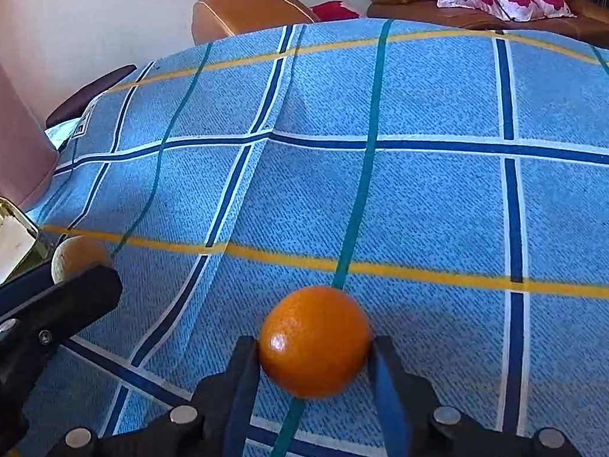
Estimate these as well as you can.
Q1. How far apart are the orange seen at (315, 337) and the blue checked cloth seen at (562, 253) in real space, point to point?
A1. 117 mm.

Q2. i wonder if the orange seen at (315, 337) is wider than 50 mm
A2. Nope.

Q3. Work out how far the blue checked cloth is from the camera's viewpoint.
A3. 133 mm.

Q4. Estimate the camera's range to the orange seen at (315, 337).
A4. 106 mm.

